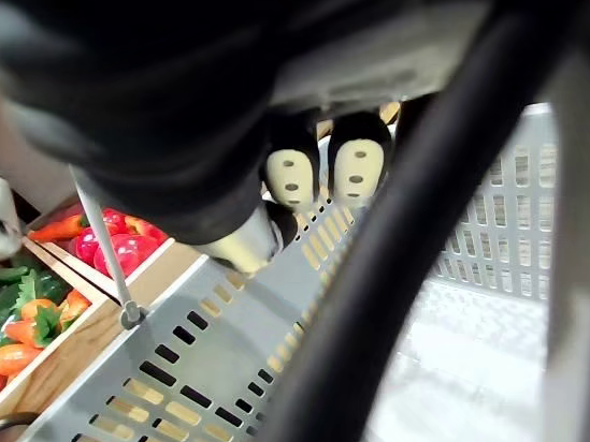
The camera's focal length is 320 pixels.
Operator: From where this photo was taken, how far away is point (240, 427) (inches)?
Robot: 9.7 inches
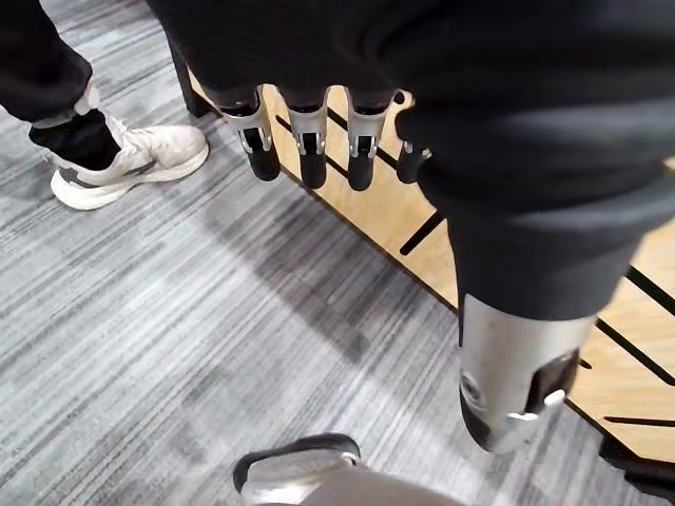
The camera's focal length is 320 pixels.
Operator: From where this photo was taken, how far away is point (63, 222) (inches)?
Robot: 23.5 inches
